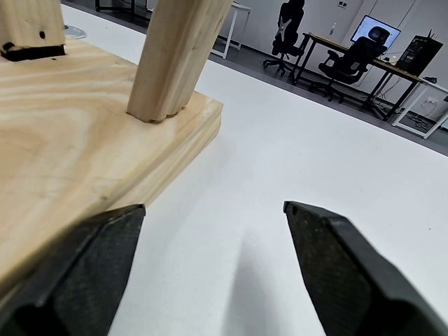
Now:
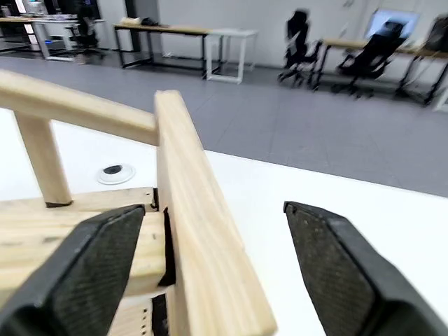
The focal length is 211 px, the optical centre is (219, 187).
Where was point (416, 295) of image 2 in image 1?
on the gripper
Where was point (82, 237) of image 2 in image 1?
on the gripper
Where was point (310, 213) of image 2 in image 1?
on the gripper
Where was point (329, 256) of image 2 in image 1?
on the gripper
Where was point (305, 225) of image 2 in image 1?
on the gripper
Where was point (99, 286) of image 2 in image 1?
on the gripper
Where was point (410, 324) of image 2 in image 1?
on the gripper
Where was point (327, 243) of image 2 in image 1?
on the gripper
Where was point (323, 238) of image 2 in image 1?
on the gripper
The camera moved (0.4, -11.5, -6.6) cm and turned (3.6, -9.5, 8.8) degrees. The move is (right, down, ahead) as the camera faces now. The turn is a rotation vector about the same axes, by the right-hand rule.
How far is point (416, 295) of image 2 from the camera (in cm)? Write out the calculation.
In image 1: it moves with the camera, so can't triangulate
Estimated depth ≈ 4.9 cm
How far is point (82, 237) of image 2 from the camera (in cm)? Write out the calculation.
In image 1: it moves with the camera, so can't triangulate
Estimated depth ≈ 6.2 cm
